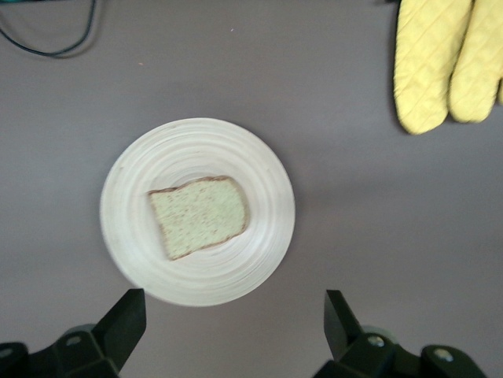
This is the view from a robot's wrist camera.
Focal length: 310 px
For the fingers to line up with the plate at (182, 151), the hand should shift 10 cm left.
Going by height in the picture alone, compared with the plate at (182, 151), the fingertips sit lower.
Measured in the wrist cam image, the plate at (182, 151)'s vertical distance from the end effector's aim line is 10 cm up.
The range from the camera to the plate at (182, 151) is 48 cm.
